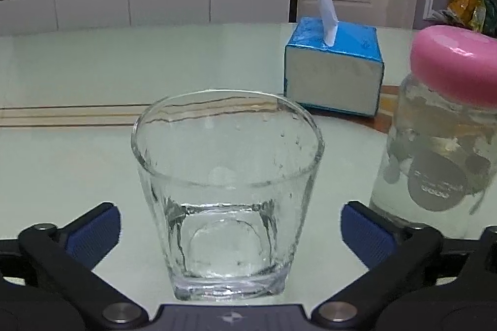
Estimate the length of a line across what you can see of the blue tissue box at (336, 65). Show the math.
Real size ≈ 8.3 cm
Edges: (284, 58), (383, 73)
Size in the image = √((383 - 284)² + (73 - 58)²) = 100 px
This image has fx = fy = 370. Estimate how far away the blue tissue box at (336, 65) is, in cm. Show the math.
Distance = focal length × real size / size in the image = 370 × 8.3 / 100 = 30.7 cm
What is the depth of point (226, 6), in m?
1.660
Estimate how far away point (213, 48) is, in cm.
50.5
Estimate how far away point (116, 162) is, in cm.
25.4
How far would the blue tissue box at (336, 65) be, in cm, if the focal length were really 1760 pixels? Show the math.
Distance = focal length × real size / size in the image = 1760 × 8.3 / 100 = 146.1 cm
